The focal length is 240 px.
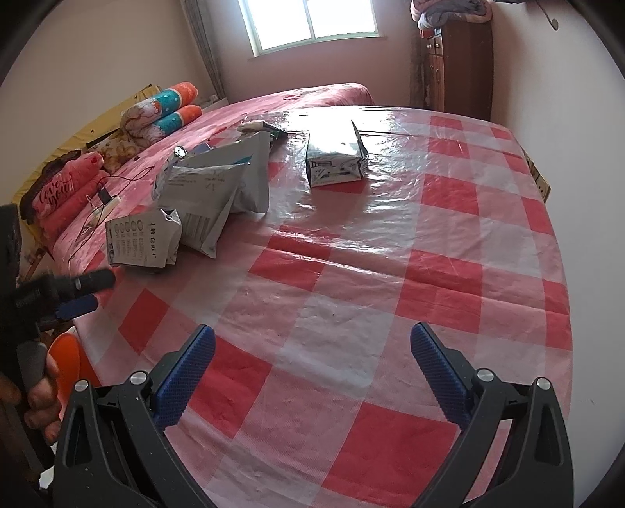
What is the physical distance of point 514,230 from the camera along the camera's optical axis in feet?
0.510

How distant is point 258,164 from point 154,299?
0.169 metres

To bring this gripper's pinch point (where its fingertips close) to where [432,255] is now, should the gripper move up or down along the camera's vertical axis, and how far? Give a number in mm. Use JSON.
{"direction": "up", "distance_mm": 39}

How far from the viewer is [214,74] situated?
2090mm

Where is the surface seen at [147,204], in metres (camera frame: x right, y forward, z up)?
(-0.285, 0.332, 0.092)

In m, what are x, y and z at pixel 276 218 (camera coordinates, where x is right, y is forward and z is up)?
(-0.036, 0.221, 0.038)

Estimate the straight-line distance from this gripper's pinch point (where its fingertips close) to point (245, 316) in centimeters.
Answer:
5.8

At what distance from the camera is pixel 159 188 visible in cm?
30.4

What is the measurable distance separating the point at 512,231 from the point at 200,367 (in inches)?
9.50

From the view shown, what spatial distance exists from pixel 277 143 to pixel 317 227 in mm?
222

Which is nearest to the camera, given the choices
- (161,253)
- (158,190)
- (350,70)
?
(161,253)

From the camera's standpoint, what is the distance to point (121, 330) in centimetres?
17.2

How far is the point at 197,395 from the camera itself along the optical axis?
0.412ft

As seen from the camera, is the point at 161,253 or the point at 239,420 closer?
the point at 239,420

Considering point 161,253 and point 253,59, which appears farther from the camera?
point 253,59

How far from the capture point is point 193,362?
84mm

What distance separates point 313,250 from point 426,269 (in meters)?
0.085

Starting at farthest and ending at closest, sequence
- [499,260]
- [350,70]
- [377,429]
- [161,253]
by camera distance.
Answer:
[350,70] > [161,253] > [499,260] > [377,429]

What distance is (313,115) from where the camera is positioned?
0.417 meters

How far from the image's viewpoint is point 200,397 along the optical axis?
0.125 meters

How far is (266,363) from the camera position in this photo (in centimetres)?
13.4

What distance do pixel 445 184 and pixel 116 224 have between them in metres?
0.361

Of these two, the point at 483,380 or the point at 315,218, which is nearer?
the point at 483,380

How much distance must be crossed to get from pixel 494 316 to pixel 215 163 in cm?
28.7

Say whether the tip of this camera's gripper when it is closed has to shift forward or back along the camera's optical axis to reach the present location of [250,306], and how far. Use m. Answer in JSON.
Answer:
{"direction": "forward", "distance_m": 0.035}

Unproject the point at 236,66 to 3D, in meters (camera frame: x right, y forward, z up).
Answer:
(-0.943, 2.075, 2.296)

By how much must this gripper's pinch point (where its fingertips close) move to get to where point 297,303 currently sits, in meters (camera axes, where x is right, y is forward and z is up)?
(-0.013, 0.029, 0.007)
